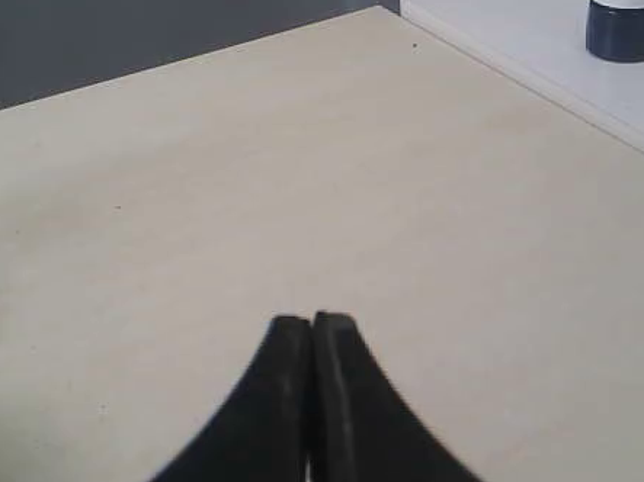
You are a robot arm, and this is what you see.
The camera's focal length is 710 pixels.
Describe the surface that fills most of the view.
A pale wooden tabletop
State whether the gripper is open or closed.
Closed, or very nearly
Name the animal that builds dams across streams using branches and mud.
The beaver
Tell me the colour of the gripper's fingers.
The gripper's fingers are black.
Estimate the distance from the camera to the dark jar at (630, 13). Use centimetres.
~51.3 cm
